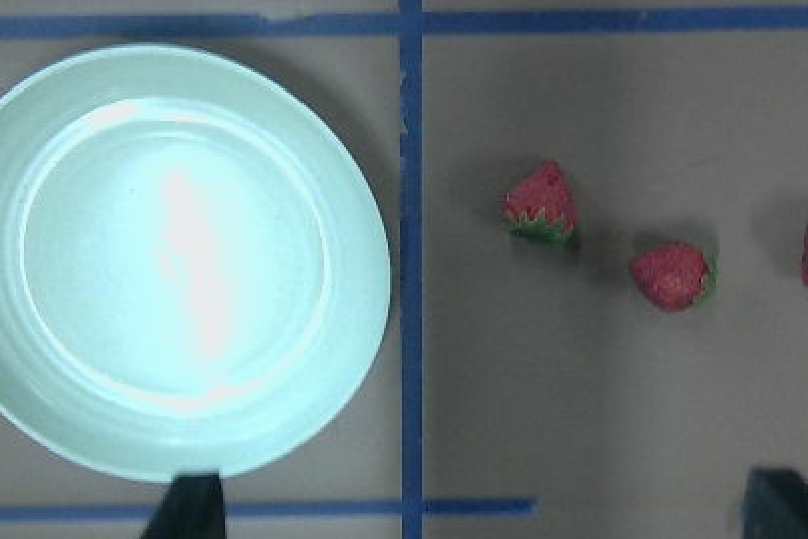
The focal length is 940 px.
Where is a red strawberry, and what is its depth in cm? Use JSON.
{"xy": [674, 274], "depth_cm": 40.4}
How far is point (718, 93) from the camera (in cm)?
41.1
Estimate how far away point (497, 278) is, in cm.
43.5
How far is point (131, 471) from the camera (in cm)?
43.6
